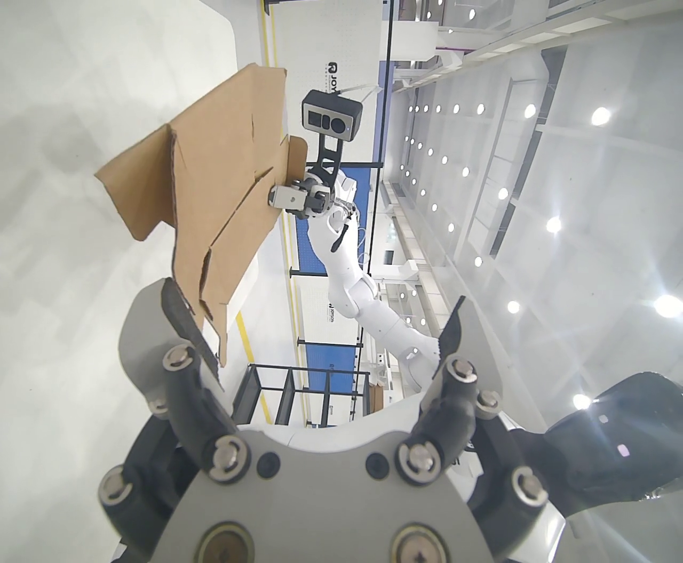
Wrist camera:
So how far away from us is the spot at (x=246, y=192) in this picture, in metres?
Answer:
0.196 m.
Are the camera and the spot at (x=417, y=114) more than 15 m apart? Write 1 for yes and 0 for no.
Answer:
0
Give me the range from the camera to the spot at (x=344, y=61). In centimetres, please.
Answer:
229.4 cm.
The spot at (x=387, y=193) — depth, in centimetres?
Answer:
675.8 cm.
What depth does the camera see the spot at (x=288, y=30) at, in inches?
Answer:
88.0 in.
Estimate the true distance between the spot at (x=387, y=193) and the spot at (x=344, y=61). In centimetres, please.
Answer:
471.0 cm.
